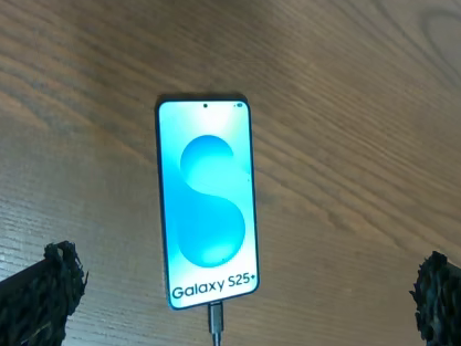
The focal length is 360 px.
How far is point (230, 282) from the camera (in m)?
0.282
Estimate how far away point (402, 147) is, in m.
0.376
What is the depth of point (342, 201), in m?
0.341
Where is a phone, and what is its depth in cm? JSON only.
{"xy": [205, 136], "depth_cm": 27.4}
